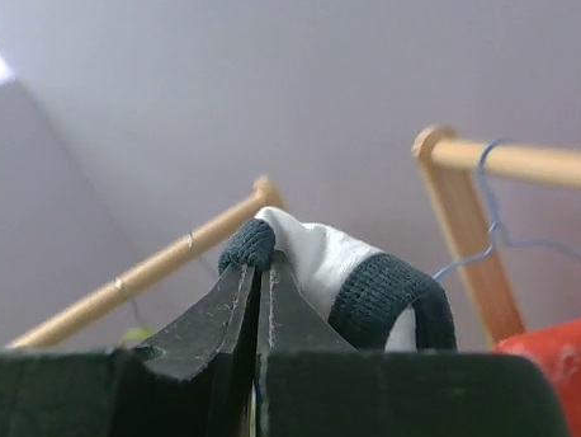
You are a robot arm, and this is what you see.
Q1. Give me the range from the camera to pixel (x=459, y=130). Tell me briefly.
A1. Its depth is about 609 mm.

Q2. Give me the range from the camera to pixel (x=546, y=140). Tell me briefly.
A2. Its depth is about 568 mm.

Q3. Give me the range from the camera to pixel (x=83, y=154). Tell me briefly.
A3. Its depth is about 1055 mm.

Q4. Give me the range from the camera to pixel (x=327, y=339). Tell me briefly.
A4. Its depth is about 82 mm.

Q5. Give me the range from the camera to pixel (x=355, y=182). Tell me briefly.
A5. Its depth is about 728 mm.

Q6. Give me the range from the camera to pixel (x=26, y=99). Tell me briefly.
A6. Its depth is about 1014 mm.

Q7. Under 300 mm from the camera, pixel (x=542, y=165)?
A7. no

